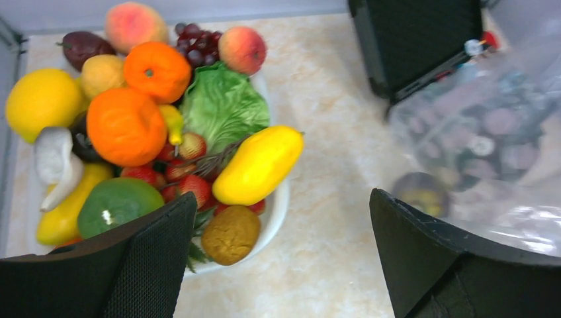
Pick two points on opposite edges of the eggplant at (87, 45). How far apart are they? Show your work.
True size ≈ 5.1 cm
Edges: (64, 56), (103, 38)
Size in pixels = sqrt((103 - 64)^2 + (56 - 38)^2) = 43 px
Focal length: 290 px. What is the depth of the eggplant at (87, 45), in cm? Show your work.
Distance = focal length * true size / size in pixels = 290 * 5.1 / 43 = 34.4 cm
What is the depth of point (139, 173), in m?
0.31
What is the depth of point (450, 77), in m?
0.58
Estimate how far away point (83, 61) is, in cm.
35.7
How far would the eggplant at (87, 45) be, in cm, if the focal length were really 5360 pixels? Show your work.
Distance = focal length * true size / size in pixels = 5360 * 5.1 / 43 = 635.7 cm
